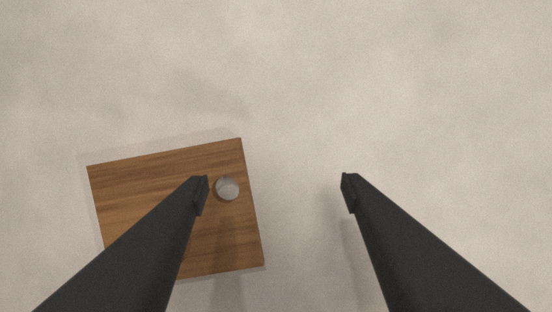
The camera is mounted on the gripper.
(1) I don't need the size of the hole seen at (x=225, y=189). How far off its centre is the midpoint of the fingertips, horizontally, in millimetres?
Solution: About 33 mm.
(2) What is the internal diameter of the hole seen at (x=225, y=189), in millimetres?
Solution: About 17 mm.
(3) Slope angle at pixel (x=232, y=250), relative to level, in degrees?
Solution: About 0°.
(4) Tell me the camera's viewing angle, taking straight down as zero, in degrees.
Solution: About 4°.
